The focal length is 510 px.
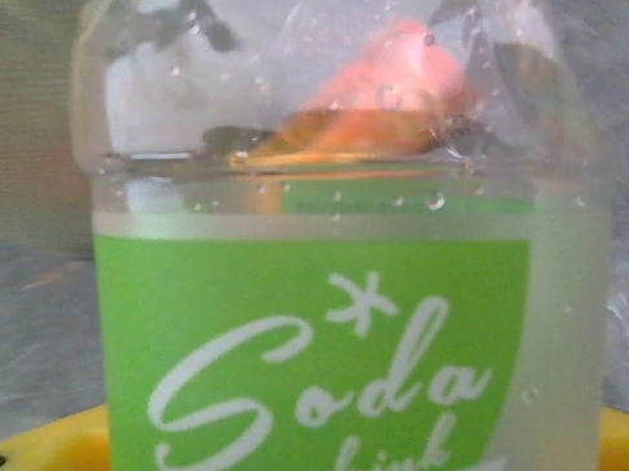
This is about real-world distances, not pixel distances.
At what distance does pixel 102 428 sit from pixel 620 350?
217mm

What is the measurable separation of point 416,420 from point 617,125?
25.0cm

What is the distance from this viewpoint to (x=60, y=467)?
66mm

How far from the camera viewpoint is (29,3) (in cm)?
18.9

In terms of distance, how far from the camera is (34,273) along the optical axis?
40.7cm

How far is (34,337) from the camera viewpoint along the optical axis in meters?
0.385

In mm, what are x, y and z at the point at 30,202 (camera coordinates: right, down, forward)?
(-134, -16, 252)

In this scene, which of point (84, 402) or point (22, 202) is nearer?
point (22, 202)

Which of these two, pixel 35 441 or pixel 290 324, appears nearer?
pixel 290 324

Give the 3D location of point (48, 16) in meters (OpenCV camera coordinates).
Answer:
(-0.100, -0.083, 0.196)

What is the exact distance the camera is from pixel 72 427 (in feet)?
0.240

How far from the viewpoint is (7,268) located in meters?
0.424

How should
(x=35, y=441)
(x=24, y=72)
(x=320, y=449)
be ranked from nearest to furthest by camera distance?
(x=320, y=449), (x=35, y=441), (x=24, y=72)

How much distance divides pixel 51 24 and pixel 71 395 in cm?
24.8

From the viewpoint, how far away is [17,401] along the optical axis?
373mm

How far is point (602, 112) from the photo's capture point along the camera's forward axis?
0.245 meters

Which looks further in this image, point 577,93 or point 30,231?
point 30,231

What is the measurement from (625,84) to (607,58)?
19 mm

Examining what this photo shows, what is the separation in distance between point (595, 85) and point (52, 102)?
0.257 metres

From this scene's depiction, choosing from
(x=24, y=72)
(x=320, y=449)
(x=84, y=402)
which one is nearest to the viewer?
(x=320, y=449)

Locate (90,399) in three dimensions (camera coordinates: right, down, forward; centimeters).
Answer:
(-14.3, 10.5, 34.4)

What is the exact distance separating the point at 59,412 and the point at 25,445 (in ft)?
1.055

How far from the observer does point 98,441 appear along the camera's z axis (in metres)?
0.071
